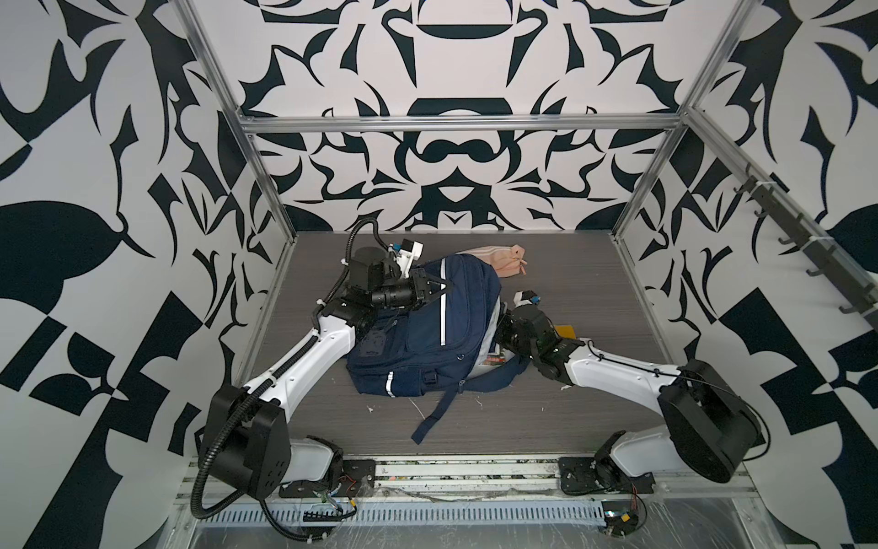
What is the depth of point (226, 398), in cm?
42.4
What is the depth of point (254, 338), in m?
1.036
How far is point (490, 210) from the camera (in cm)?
123.6
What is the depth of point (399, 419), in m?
0.832
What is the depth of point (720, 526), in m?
0.710
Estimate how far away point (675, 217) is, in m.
1.013
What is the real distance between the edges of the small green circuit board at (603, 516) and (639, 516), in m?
0.072
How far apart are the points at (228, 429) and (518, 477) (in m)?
0.623
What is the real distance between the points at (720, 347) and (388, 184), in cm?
97.5
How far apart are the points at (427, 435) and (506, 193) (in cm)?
78.3
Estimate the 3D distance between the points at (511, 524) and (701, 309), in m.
0.700
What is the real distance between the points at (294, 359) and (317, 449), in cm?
22.0
